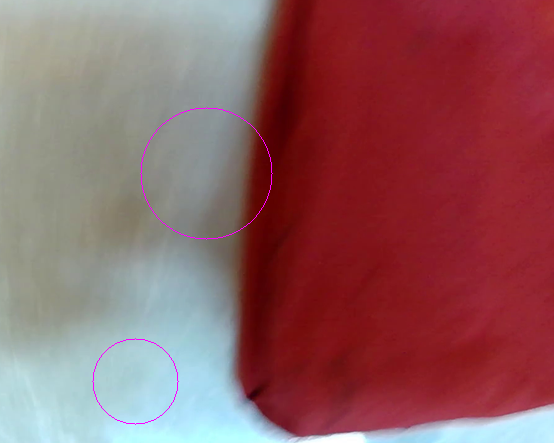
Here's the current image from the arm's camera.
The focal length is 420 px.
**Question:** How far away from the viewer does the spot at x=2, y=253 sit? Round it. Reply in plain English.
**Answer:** That's 5 in.

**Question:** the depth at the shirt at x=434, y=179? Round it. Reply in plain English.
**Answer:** Roughly 7 in from the viewpoint.

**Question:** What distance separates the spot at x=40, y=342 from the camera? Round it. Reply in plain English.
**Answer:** I'd say 5 in.

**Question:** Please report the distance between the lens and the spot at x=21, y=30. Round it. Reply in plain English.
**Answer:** 5 in or so.

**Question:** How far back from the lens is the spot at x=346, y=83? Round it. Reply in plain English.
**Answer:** Its depth is about 6 in.

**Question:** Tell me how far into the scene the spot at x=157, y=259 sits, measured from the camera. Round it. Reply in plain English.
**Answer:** 5 in or so.

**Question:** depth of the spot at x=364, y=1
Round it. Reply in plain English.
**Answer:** The camera is 6 in from the spot at x=364, y=1.

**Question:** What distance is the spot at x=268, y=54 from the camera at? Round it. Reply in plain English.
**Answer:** About 6 in.

